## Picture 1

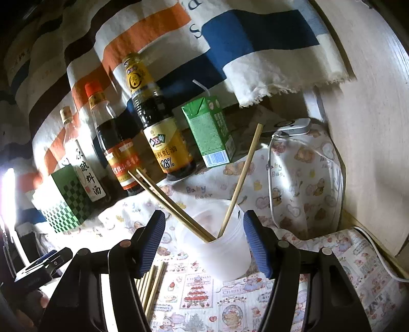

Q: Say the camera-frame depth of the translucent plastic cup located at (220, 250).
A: Around 6.7 inches.
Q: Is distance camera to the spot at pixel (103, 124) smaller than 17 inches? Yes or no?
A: Yes.
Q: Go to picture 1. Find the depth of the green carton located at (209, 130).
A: Around 8.8 inches.
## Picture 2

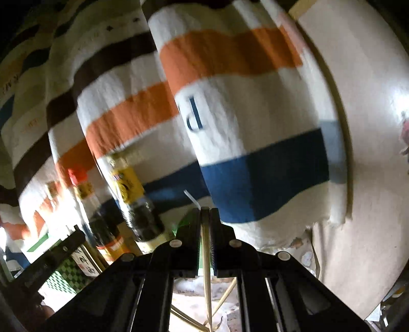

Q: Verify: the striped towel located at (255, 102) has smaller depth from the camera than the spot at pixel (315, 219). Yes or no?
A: Yes.
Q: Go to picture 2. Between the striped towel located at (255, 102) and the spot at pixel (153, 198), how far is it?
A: They're about 8.9 inches apart.
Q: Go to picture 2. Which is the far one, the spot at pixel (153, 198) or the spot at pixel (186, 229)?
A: That would be the spot at pixel (153, 198).
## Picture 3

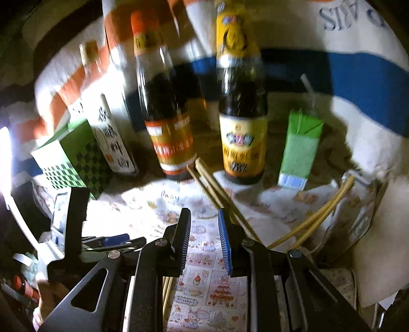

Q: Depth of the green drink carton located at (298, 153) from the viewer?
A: Around 6.4 inches.
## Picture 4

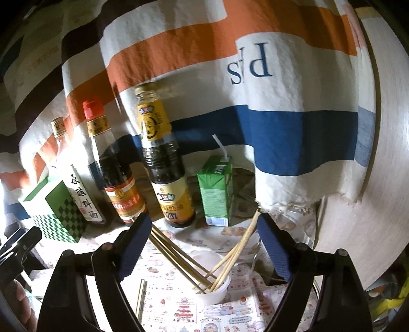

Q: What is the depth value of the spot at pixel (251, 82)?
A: About 4.9 inches.
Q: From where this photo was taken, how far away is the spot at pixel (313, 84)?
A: Roughly 4.2 inches from the viewpoint.
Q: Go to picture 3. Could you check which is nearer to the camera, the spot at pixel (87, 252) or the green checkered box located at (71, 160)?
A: The closer one is the spot at pixel (87, 252).
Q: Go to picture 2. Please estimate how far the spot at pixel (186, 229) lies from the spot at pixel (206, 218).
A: They're about 1.0 inches apart.
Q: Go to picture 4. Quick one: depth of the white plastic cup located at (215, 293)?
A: The white plastic cup located at (215, 293) sits about 7.8 inches away.
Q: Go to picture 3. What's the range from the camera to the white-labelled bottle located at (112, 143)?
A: That's 8.3 inches.
